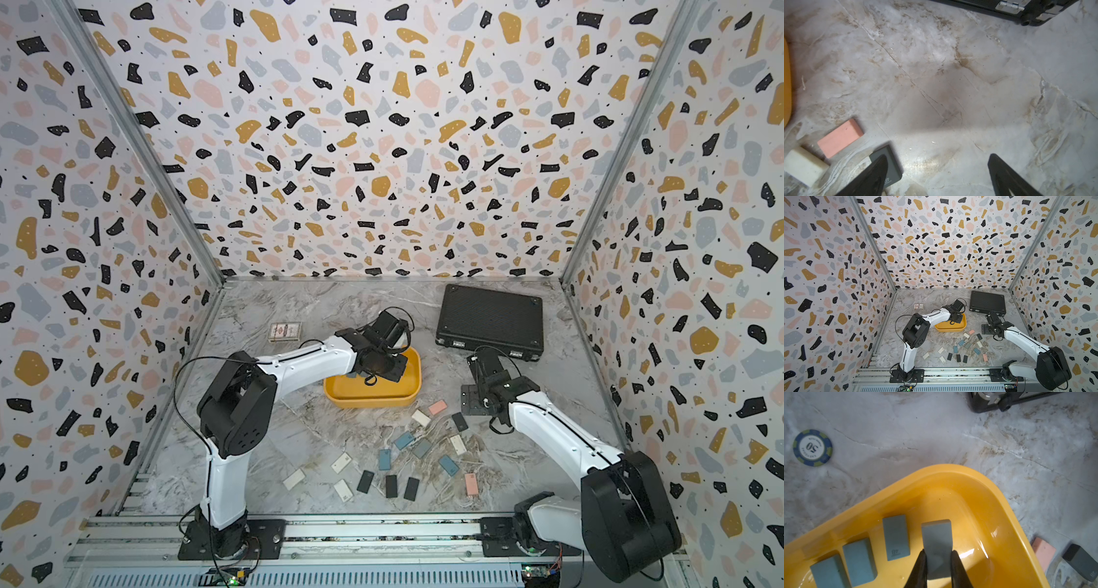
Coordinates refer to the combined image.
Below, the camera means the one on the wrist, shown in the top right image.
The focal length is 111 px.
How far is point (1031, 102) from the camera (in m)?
0.172
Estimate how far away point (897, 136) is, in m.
0.153
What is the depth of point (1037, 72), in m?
0.174
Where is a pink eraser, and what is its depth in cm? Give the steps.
Position in the image: (839, 137)
Edge pixels: (834, 129), (846, 146)
Size in the image = sqrt((846 - 834)^2 + (146 - 129)^2) = 21 px
True size: about 2.5 cm
Depth = focal length * true size / size in the image = 111 * 2.5 / 21 = 13.2 cm
